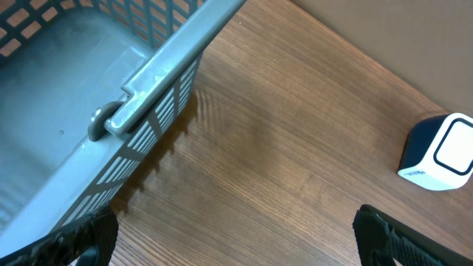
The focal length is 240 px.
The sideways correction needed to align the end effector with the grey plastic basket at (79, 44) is twenty-four centimetres left.
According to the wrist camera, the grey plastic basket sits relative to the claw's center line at three centimetres up.
